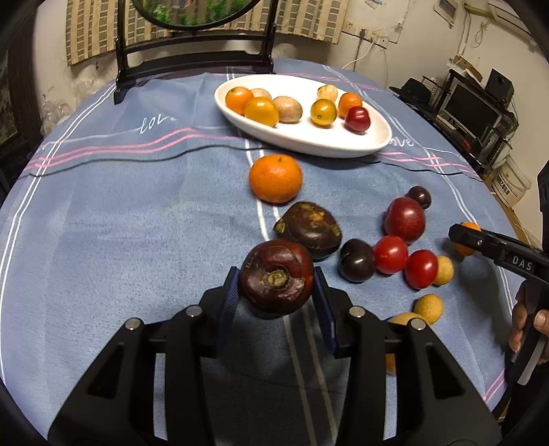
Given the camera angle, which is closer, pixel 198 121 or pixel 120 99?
pixel 198 121

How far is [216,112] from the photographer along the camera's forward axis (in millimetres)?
264

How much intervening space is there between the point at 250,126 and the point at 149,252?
145mm

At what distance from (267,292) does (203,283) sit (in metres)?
0.05

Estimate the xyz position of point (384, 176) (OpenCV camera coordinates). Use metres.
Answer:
(0.131, -0.049, 0.223)

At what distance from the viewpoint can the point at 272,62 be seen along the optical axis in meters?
0.38

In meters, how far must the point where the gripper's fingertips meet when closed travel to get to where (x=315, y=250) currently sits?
0.03

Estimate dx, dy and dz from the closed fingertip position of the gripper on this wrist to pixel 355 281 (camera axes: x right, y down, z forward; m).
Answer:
(0.057, 0.010, 0.004)

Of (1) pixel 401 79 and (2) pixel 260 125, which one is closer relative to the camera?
(2) pixel 260 125

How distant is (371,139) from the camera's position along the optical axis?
0.26 meters

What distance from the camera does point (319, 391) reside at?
92 millimetres

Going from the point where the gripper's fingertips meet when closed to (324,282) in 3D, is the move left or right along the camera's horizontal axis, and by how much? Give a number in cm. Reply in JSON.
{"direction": "right", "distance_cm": 2.5}

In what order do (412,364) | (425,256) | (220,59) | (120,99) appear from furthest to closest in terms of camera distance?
1. (220,59)
2. (120,99)
3. (425,256)
4. (412,364)

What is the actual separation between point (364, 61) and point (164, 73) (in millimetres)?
1151

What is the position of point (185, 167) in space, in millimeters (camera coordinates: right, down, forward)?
(-85, -48, 185)

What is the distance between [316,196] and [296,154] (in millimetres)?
57

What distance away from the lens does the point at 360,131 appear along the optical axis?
0.877ft

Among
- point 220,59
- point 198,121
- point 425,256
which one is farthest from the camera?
point 220,59

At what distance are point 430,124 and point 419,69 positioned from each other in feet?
1.81

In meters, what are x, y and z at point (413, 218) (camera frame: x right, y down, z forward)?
(0.116, 0.001, 0.149)

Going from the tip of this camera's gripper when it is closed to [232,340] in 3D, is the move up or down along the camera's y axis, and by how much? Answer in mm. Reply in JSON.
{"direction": "down", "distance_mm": 37}

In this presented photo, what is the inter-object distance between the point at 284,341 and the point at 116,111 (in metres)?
0.41

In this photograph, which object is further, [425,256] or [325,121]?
[325,121]

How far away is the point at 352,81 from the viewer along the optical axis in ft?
1.55

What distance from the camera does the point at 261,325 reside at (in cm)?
11.6

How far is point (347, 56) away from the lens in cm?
90.5

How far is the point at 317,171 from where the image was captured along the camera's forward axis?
0.676 feet
